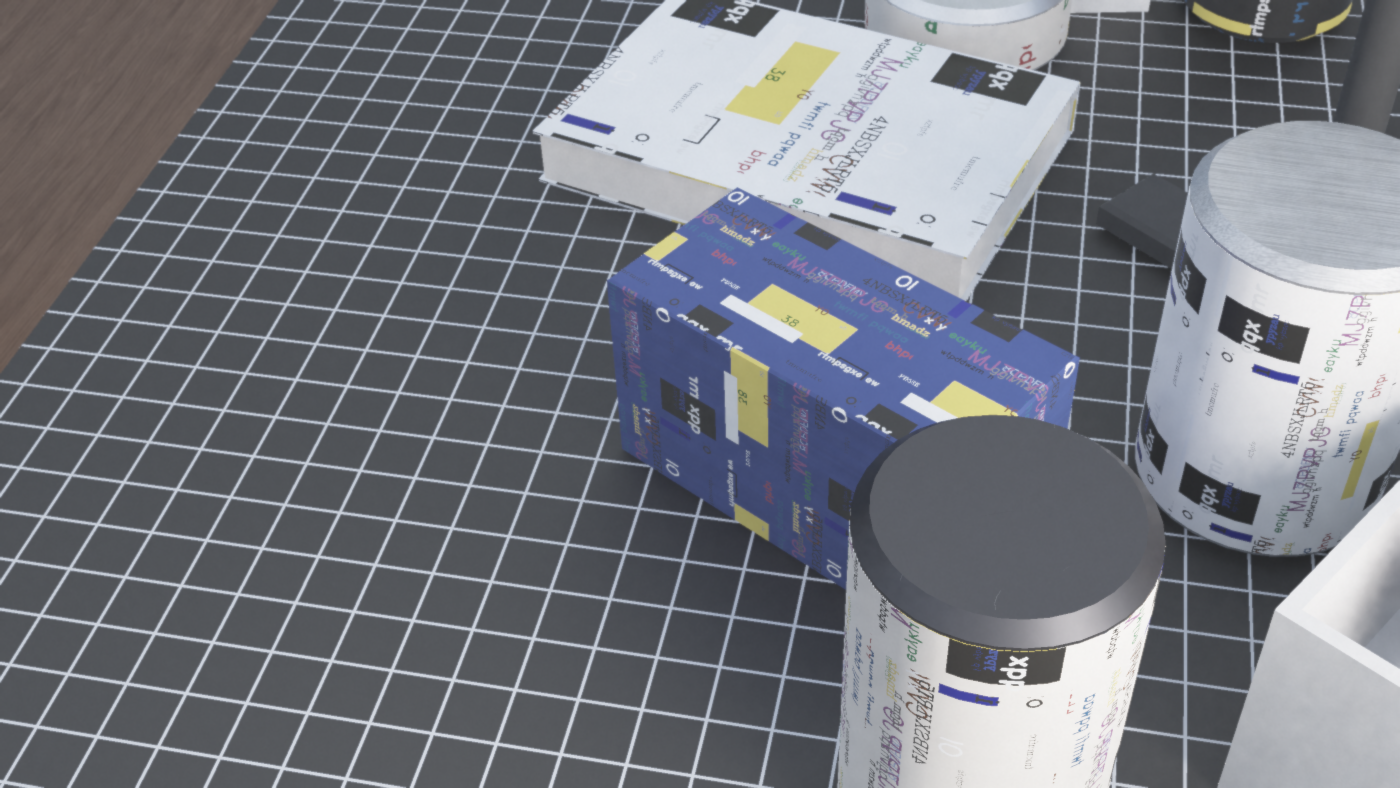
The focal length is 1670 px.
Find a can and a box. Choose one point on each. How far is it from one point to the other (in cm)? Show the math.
Can: at (1280, 342), depth ≈ 44.0 cm
Box: at (802, 369), depth ≈ 45.8 cm
Gap across the image ≈ 12.5 cm
Depth gap = 45.8 - 44.0 = 1.8 cm
Total distance = √(gap across the image² + depth gap²) = √(12.5² + 1.8²) = 12.6 cm
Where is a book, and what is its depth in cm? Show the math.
Pixel: (815, 132)
Edges: (589, 75), (1032, 193)
Size in the image = √((1032 - 589)² + (193 - 75)²) = 458 px
True size ≈ 17.7 cm
Distance = focal length · true size / size in the image = 1670 · 17.7 / 458 = 64.5 cm
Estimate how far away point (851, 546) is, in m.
0.354
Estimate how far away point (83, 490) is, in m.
0.533
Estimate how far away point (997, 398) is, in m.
0.447
